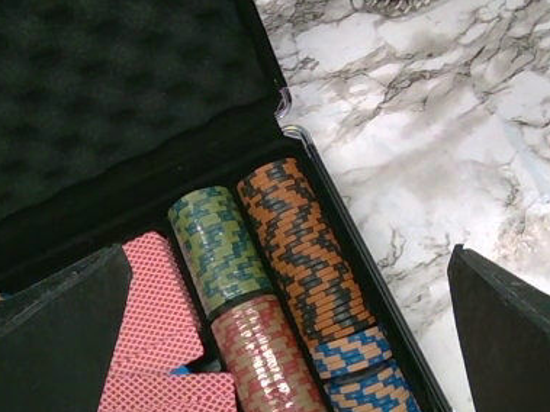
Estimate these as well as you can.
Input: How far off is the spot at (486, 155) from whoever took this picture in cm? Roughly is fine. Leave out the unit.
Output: 35
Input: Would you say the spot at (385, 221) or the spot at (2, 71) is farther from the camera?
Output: spot at (385, 221)
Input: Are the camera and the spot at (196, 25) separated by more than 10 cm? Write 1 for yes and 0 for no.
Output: 1
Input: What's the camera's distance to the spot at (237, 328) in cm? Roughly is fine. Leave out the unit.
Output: 30
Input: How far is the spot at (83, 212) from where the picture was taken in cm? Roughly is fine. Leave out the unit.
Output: 34
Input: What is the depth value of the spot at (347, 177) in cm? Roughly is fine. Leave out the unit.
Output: 36
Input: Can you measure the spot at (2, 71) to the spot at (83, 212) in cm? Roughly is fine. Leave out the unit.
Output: 9
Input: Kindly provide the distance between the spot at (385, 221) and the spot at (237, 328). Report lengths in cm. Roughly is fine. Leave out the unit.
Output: 11
